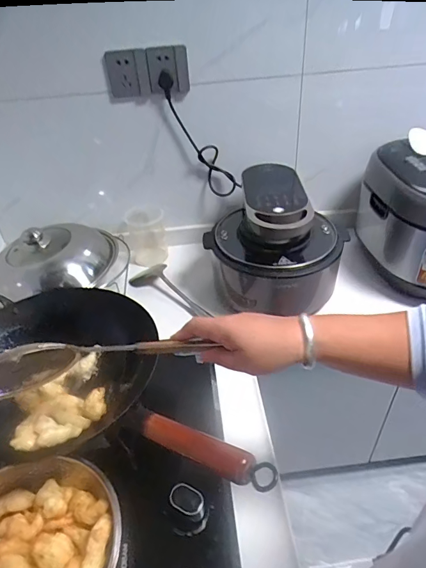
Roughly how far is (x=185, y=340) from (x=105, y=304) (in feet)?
0.981

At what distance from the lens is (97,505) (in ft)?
1.652

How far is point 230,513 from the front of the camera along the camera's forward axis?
54.3 cm

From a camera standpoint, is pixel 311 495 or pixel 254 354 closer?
pixel 254 354

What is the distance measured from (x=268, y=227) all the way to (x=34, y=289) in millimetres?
536

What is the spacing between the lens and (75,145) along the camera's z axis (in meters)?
1.068

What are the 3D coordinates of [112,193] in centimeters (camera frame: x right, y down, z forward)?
(-30.1, -27.2, 116.9)

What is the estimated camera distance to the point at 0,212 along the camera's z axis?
1.250m

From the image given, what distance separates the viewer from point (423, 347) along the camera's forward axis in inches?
14.74

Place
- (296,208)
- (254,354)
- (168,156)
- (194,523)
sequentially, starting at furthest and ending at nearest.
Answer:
1. (168,156)
2. (296,208)
3. (194,523)
4. (254,354)

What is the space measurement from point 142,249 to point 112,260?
0.154 m

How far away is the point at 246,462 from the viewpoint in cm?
39.5

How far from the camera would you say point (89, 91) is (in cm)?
91.1

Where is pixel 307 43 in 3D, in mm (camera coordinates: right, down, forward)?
(212, -539, 872)

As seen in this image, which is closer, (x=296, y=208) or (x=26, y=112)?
(x=296, y=208)

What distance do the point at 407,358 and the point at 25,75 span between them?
1024mm

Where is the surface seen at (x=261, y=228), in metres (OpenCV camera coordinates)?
(0.094, -0.108, 0.747)

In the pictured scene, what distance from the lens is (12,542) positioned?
0.487m

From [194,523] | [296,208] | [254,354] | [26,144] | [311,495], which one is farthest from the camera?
[311,495]

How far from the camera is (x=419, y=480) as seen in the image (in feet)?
4.378

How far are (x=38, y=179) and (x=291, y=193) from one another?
79.8 cm

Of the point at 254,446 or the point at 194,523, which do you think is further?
the point at 254,446

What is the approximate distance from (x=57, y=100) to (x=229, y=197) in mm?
493
